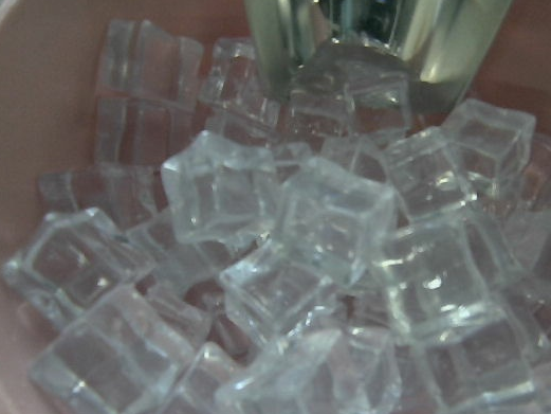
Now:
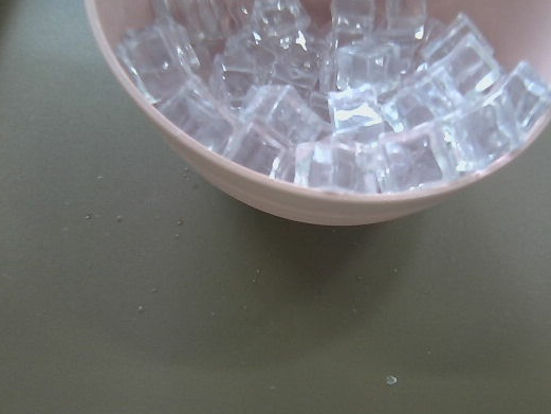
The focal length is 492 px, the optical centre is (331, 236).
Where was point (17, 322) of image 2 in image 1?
out of view
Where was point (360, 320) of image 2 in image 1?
out of view
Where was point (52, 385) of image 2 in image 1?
out of view
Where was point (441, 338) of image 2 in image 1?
out of view
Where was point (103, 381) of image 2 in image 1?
out of view
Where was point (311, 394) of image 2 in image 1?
out of view
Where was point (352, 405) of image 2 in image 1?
out of view
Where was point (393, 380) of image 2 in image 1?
out of view
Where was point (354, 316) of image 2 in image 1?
out of view
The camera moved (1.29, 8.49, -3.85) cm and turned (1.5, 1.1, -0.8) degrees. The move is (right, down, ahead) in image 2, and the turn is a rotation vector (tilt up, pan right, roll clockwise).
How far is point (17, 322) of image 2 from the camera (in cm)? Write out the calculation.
Same point in image 1: out of view, so can't triangulate
Estimated depth: about 19.0 cm
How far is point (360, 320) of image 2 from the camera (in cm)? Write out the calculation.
Same point in image 1: out of view, so can't triangulate
Estimated depth: about 20.4 cm
